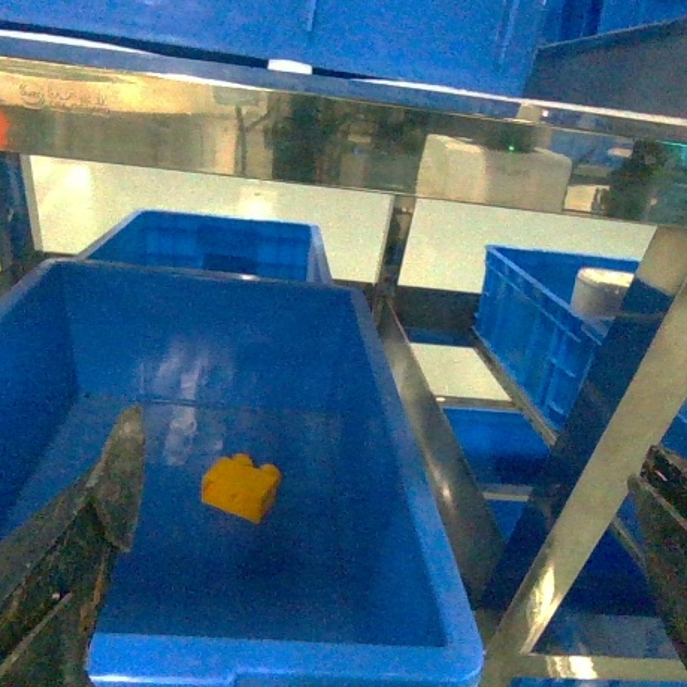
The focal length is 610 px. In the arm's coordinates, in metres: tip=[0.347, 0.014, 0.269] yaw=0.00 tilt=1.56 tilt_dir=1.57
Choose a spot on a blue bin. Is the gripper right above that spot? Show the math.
Blue bin: pixel (287, 662)
Spot straight below the gripper: below the image
Error right in the image ≈ -0.008 m
Error up in the image ≈ 0.079 m
Image right, in the arm's axes = (cos(yaw), sin(yaw)) = (cos(0.00), sin(0.00)) = (1.000, 0.000)
Image up, in the arm's axes = (-sin(yaw), cos(yaw)) = (0.000, 1.000)
Move = error right * image right + error up * image up = -0.008 * (1.000, 0.000) + 0.079 * (0.000, 1.000) = (-0.008, 0.079) m
Goal = tip + move = (0.347, 0.014) + (-0.008, 0.079) = (0.339, 0.093) m
Length of the move = sqrt((-0.008)^2 + 0.079^2) = 0.079 m
Lined up (within 0.02 m)? 0.079 >= 0.02, so no
